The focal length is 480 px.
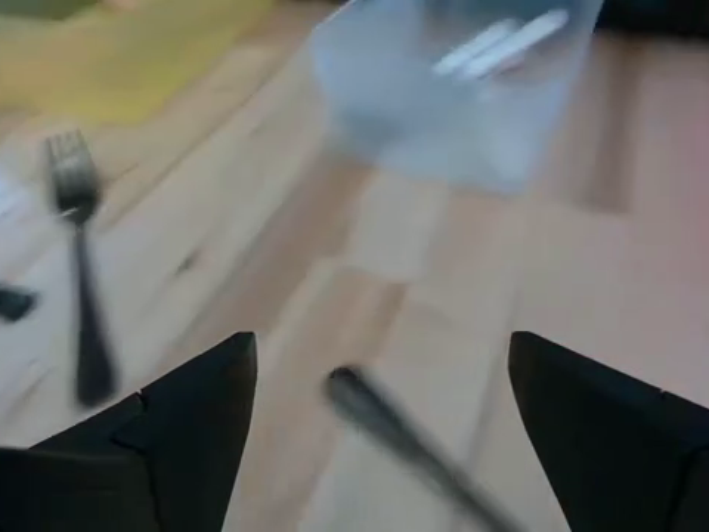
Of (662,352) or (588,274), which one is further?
(588,274)

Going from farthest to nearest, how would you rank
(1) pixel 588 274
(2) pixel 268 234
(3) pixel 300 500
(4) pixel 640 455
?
(2) pixel 268 234
(1) pixel 588 274
(3) pixel 300 500
(4) pixel 640 455

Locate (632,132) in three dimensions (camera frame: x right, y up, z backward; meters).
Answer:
(0.166, 0.080, -0.289)

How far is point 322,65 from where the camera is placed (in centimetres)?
24.2

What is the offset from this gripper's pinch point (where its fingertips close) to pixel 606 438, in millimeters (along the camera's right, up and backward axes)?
(32, -7, 35)

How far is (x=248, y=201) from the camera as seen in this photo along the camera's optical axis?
0.259 metres

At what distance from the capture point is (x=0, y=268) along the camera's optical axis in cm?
23.2

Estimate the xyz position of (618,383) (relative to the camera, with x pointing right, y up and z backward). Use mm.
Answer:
(43, -19, -79)

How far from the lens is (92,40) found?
273 millimetres

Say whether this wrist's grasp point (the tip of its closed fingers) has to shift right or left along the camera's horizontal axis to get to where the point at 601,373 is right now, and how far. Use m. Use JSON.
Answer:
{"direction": "right", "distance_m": 0.036}

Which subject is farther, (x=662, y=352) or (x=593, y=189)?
(x=593, y=189)

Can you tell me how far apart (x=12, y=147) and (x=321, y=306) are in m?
0.246

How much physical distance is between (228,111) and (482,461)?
0.871 ft

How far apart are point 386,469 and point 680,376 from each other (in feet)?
0.386

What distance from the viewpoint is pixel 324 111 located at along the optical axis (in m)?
0.316

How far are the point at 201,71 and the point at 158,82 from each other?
43 mm

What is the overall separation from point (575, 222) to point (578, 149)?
2.46 inches

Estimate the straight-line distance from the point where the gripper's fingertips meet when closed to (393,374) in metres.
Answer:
0.082

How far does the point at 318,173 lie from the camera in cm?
27.3

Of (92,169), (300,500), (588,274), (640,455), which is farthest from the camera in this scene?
(92,169)

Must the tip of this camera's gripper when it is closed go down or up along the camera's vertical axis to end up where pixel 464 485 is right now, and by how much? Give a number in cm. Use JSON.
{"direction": "down", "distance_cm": 5.3}

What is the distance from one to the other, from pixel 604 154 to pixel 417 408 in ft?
0.634

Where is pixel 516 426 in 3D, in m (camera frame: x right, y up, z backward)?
(0.058, -0.058, -0.173)

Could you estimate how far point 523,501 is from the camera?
15.6 centimetres

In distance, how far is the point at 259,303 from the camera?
0.213 m

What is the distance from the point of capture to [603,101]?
312mm

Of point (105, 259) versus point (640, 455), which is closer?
point (640, 455)
